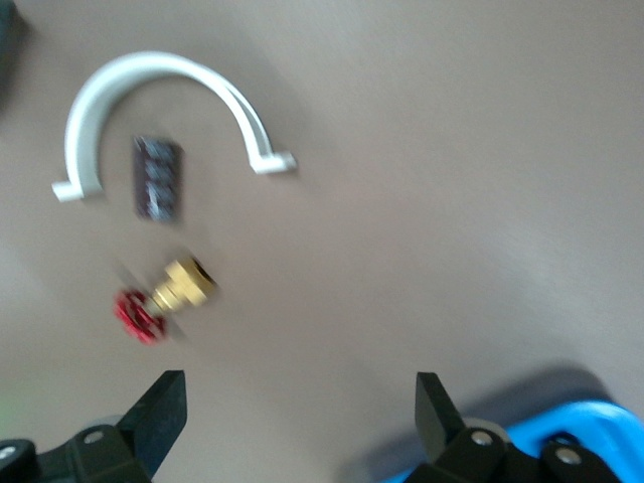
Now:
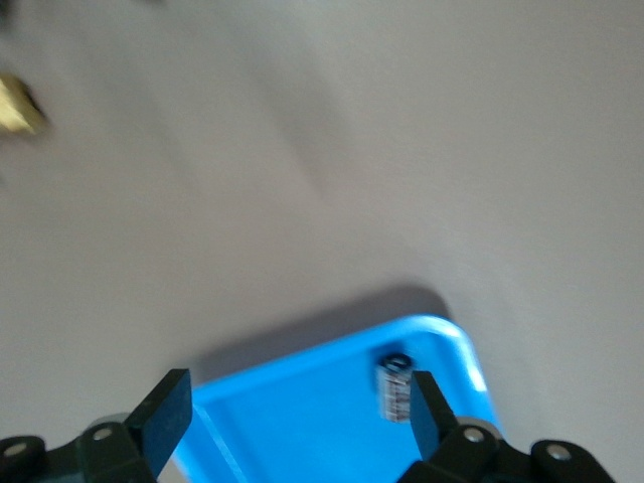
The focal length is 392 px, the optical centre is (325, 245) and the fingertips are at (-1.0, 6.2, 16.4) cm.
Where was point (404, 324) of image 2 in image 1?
[567, 411]
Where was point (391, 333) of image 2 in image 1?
[556, 421]
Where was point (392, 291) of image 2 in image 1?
[546, 375]
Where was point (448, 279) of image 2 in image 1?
[600, 358]
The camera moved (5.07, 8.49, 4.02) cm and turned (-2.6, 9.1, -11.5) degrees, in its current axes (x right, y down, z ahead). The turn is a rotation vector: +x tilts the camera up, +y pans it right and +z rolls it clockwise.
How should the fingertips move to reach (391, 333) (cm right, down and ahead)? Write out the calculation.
In image 1: (556, 421)
Lens distortion: small
Corrected for the turn = (556, 421) rotated by (2.6, -9.1, 11.5) degrees = (442, 422)
Parallax in y = 422 - 333 = 89 px
Pixels from centre = 422 - 245 = 177 px
Depth = (focal length · move down - pixels from centre · move ahead) / parallax = (392 · 8.49 - 177 · 4.02) / 89 = (3328.08 - 711.54) / 89 = 2616.54 / 89 = 29.4 cm
Right of the camera = (x - centre x) · depth / focal length = (391 - 325) · 29.4 / 392 = 4.9 cm
Down from the camera = (y - centre y) · depth / focal length = (333 - 245) · 29.4 / 392 = 6.6 cm
From the fingertips = (right, down, depth) - fingertips = (4.9, 6.6, 29.4) - (-1.0, 6.2, 16.4) = (5.9, 0.4, 13.0) cm
Between the fingers? no
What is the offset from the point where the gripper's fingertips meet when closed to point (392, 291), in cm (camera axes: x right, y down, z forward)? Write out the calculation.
In image 1: (546, 375)
Lens distortion: small
Corrected for the turn = (546, 375) rotated by (2.6, -9.1, 11.5) degrees = (443, 380)
Parallax in y = 380 - 291 = 89 px
Pixels from centre = 380 - 245 = 135 px
Depth = (focal length · move down - pixels from centre · move ahead) / parallax = (392 · 8.49 - 135 · 4.02) / 89 = (3328.08 - 542.7) / 89 = 2785.38 / 89 = 31.3 cm
Right of the camera = (x - centre x) · depth / focal length = (392 - 325) · 31.3 / 392 = 5.3 cm
Down from the camera = (y - centre y) · depth / focal length = (291 - 245) · 31.3 / 392 = 3.7 cm
From the fingertips = (right, down, depth) - fingertips = (5.3, 3.7, 31.3) - (-1.0, 6.2, 16.4) = (6.3, -2.5, 14.9) cm
Between the fingers? no
